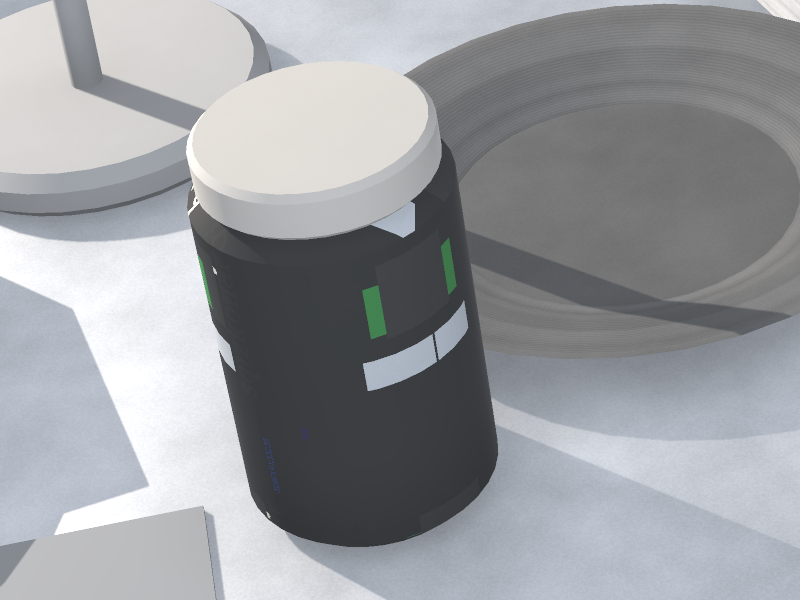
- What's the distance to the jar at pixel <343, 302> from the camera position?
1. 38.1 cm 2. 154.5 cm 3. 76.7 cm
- 3.
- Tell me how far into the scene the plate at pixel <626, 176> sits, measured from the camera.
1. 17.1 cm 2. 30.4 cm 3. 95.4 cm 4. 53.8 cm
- 3.
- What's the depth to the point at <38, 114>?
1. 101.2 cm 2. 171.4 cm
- 1.
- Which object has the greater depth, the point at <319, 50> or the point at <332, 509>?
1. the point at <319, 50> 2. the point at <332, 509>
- 1.
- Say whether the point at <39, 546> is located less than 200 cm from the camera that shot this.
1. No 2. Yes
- 2.
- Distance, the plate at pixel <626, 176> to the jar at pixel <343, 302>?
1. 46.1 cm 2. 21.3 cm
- 2.
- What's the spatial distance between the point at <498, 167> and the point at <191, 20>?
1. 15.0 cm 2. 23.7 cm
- 1.
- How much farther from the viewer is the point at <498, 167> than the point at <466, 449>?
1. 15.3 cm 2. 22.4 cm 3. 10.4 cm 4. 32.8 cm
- 1.
